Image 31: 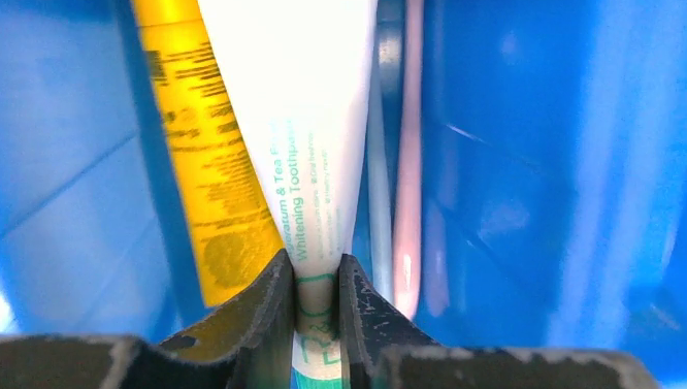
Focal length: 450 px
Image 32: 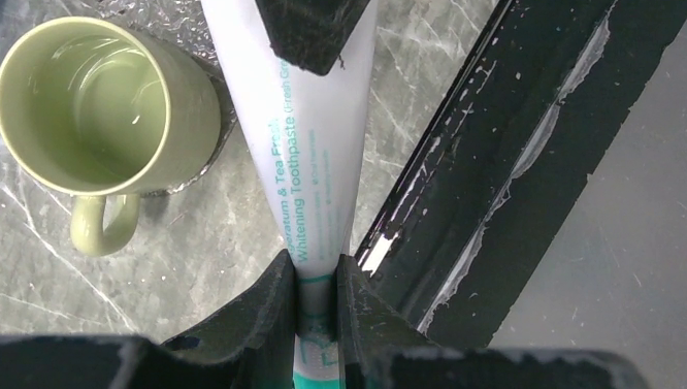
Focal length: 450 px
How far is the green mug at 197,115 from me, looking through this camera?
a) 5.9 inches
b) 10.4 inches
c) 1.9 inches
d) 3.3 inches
b) 10.4 inches
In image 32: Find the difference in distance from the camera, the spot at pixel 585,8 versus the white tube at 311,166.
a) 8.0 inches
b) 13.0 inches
a) 8.0 inches
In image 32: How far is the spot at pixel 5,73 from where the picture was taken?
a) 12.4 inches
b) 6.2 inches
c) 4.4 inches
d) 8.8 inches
d) 8.8 inches
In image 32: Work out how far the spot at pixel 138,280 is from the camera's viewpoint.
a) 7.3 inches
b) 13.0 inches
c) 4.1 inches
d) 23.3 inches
b) 13.0 inches
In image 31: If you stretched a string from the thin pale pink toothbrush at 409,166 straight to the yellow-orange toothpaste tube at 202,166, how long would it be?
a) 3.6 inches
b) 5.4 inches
a) 3.6 inches
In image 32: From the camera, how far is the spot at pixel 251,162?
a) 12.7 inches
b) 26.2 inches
a) 12.7 inches
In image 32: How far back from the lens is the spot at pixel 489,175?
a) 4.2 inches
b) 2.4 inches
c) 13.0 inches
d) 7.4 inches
c) 13.0 inches
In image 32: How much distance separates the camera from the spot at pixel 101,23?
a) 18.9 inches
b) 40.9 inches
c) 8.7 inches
c) 8.7 inches
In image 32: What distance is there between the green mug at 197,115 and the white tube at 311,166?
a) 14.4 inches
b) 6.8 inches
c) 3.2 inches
b) 6.8 inches
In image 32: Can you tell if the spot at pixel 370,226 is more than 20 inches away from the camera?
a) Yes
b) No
b) No
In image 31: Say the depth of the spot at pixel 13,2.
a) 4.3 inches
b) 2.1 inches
a) 4.3 inches
